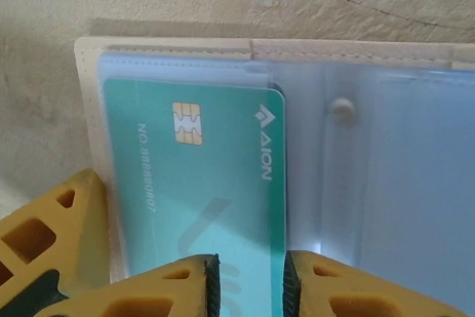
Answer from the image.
Q: On screen, must the teal credit card @ column 216, row 190 move down or up to reach the open card holder @ column 171, row 46?
A: Up
Q: Does a move to the right take the gripper away from the open card holder @ column 171, row 46? Return a boolean.
A: True
Q: Does 2 cm of forward motion overshoot the open card holder @ column 171, row 46, in terms of where the gripper's fingertips end up? Return a boolean.
A: False
